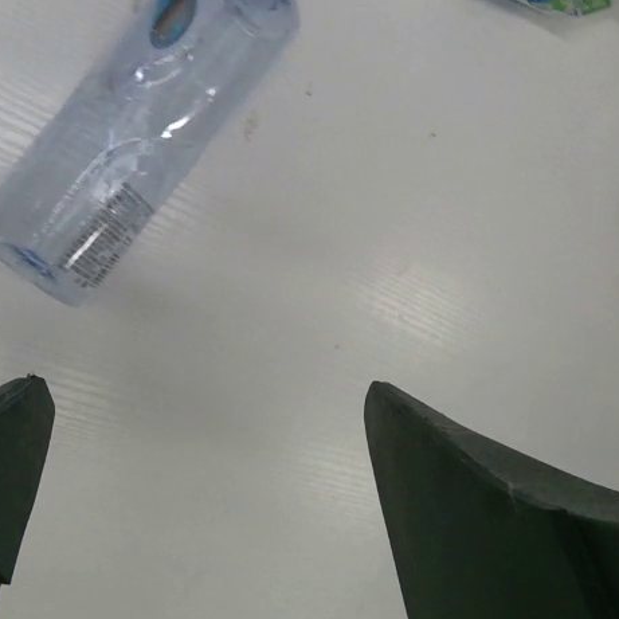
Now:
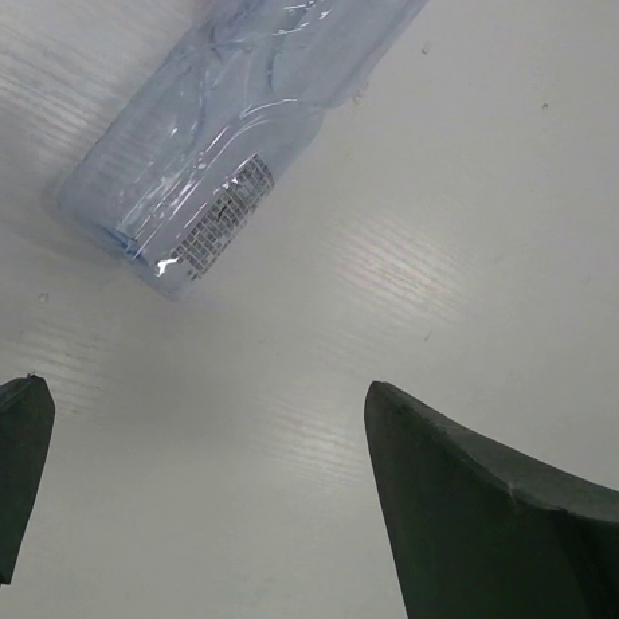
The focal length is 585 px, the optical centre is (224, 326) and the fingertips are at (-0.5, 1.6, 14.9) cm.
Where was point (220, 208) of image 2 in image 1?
[98, 227]
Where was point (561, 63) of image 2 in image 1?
[445, 98]
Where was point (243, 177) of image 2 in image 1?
[116, 201]
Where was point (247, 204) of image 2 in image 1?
[124, 223]
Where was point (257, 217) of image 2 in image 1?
[147, 234]
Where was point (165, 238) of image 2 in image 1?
[60, 254]
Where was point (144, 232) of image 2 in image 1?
[47, 250]
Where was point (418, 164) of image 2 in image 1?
[310, 188]
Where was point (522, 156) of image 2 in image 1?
[415, 180]
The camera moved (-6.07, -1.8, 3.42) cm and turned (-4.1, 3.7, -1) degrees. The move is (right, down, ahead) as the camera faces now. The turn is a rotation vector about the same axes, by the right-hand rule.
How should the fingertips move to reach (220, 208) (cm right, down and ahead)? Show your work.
Match in image 1: (98, 227)
Lens distortion: small
With the camera's turn undone = (98, 227) rotated by (4.1, -3.7, 1) degrees = (58, 179)
Shift in x = 58 − 220 = -162 px
Pixels from centre = 58 − 224 = -166 px
Depth = (focal length × move right − pixels from centre × move ahead) / shift = (585 × (-6.07) − (-166) × 3.42) / (-162) = (-3550.95 − (-567.72)) / (-162) = -2983.23 / (-162) = 18.4 cm
Right of the camera = (x − centre x) × depth / focal length = (220 − 224) × 18.4 / 585 = -0.1 cm
Down from the camera = (y − centre y) × depth / focal length = (208 − 326) × 18.4 / 585 = -3.7 cm
Offset = (right, down, depth) − fingertips = (-0.1, -3.7, 18.4) − (-0.5, 1.6, 14.9) = (0.4, -5.3, 3.5) cm
If I closed now, would that point be between the fingertips? no
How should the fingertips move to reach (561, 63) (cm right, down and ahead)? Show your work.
Match in image 1: (445, 98)
Lens distortion: small
With the camera's turn undone = (445, 98) rotated by (4.1, -3.7, 1) degrees = (413, 58)
Shift in x = 413 − 561 = -148 px
Pixels from centre = 413 − 224 = 189 px
Depth = (focal length × move right − pixels from centre × move ahead) / shift = (585 × (-6.07) − 189 × 3.42) / (-148) = (-3550.95 − 646.38) / (-148) = -4197.33 / (-148) = 28.4 cm
Right of the camera ≈ 16.6 cm
Down from the camera ≈ -12.9 cm
Offset = (right, down, depth) − fingertips = (16.6, -12.9, 28.4) − (-0.5, 1.6, 14.9) = (17.1, -14.5, 13.5) cm
If I closed now, would that point be between the fingertips? no
